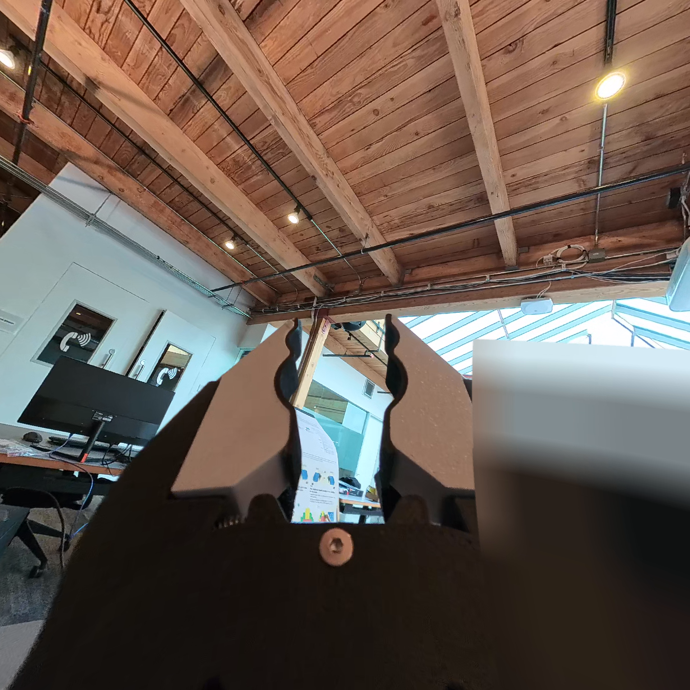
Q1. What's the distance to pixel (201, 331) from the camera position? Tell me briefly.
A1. The depth at pixel (201, 331) is 4.78 metres.

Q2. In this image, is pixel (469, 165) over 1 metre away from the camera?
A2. Yes.

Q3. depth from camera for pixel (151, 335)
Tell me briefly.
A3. The distance from the camera to pixel (151, 335) is 4.15 metres.

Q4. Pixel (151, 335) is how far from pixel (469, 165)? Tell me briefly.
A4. The Euclidean distance from pixel (469, 165) to pixel (151, 335) measures 4.38 metres.

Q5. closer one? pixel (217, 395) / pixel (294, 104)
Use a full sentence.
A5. Of the two, pixel (217, 395) and pixel (294, 104), the one nearest the camera is pixel (217, 395).

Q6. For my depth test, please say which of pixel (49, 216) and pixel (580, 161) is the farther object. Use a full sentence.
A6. Measured from the camera, the farther of pixel (49, 216) and pixel (580, 161) is pixel (49, 216).

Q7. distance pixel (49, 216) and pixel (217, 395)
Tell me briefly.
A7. Pixel (49, 216) and pixel (217, 395) sit about 5.02 metres from each other.

